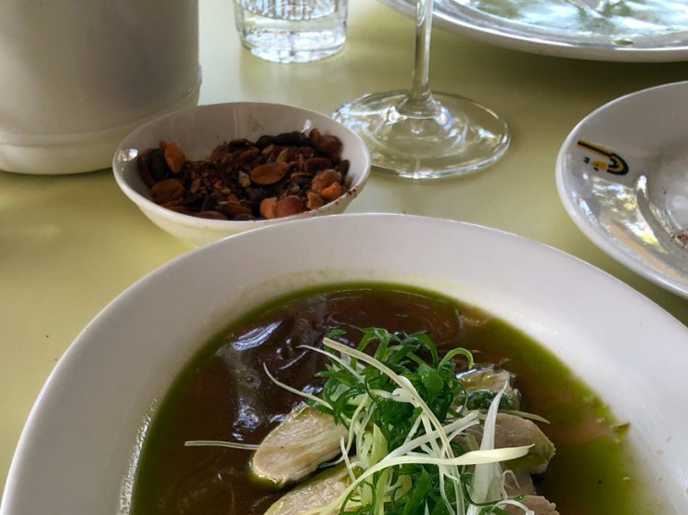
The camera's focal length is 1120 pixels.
- Judging from the image, how far is the small white bowl of nuts at (239, 167) from the shredded spring onion garnish at (412, 443), in inches? Answer in a sentence.
- The distance from the small white bowl of nuts at (239, 167) to the shredded spring onion garnish at (412, 443) is 7 in.
- How far into the scene is the small white bowl of nuts at (239, 167), counting from the camera, in inches? Answer in a sentence.
- Seen from the camera, the small white bowl of nuts at (239, 167) lies at a depth of 19 in.
- From the camera, how far is the wine glass base at (426, 135), in inches? Answer in a sentence.
- The wine glass base at (426, 135) has a depth from the camera of 21 in.
